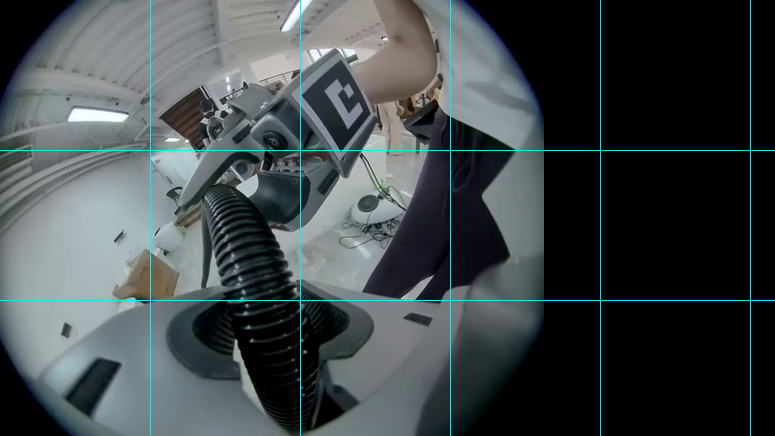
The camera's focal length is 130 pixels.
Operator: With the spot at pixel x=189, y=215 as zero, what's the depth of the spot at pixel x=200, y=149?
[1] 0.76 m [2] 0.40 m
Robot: 1
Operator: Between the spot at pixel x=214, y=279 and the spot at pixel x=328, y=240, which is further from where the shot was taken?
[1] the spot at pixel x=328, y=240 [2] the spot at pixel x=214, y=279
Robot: 2
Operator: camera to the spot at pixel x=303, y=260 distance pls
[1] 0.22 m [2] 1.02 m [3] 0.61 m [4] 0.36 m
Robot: 2
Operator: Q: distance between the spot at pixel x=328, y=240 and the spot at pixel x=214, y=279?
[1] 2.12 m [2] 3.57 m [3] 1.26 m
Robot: 3
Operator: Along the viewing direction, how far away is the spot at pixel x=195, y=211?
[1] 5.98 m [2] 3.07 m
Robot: 2
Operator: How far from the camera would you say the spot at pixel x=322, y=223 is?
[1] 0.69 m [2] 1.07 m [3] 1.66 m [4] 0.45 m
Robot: 2
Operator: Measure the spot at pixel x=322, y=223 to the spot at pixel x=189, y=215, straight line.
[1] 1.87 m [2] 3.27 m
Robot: 2
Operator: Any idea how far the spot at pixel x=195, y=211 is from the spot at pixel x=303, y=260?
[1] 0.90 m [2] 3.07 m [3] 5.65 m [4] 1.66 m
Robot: 2
